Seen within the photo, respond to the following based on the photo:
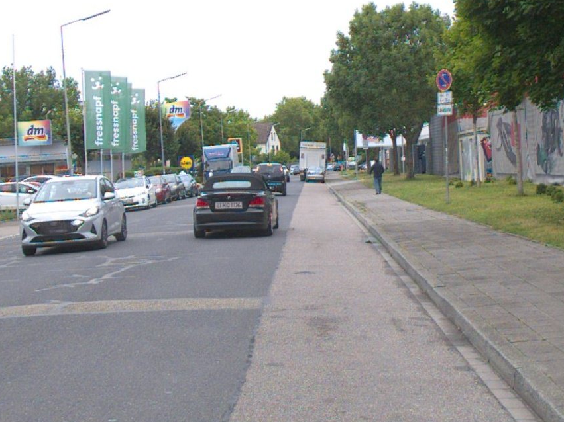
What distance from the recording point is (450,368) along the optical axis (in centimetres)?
821

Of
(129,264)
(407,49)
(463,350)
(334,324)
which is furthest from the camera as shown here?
(407,49)

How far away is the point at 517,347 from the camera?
26.7ft

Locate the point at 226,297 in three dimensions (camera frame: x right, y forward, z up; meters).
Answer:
(-0.65, 12.51, -0.96)

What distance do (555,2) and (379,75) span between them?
1712 inches

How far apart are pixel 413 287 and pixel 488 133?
3907cm

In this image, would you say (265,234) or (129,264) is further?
(265,234)

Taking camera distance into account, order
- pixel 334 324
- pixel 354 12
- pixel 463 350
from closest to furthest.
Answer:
pixel 463 350 < pixel 334 324 < pixel 354 12

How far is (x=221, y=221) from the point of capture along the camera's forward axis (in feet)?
74.2

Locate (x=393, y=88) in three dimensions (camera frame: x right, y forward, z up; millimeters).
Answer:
(6434, 61500, 6778)

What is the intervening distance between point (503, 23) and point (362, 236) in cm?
554

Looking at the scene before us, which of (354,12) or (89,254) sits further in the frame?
(354,12)

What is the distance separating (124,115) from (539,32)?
43.7 metres

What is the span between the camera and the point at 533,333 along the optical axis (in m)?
8.73

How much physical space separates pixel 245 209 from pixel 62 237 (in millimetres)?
3808

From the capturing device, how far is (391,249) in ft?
63.1

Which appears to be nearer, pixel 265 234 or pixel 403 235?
pixel 403 235

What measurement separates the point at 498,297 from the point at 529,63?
10194 mm

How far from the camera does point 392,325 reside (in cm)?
1038

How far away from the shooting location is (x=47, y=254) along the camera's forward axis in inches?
840

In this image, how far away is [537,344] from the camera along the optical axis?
8.24 m

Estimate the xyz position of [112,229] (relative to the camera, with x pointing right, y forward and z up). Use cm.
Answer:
(-362, 2302, -39)

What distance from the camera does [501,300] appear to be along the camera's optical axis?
422 inches
